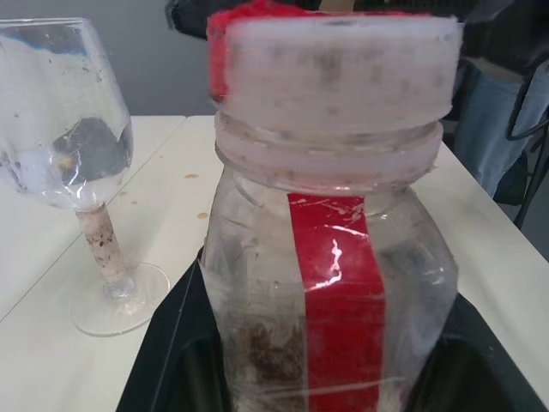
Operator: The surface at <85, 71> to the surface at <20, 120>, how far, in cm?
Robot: Roughly 3.7 centimetres
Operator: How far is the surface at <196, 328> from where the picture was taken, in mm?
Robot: Roughly 60 millimetres
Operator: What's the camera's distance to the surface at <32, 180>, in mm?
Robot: Roughly 170 millimetres
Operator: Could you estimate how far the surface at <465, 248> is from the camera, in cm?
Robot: Roughly 32.1 centimetres
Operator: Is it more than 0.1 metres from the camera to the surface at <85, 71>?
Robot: Yes
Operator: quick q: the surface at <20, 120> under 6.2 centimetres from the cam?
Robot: No
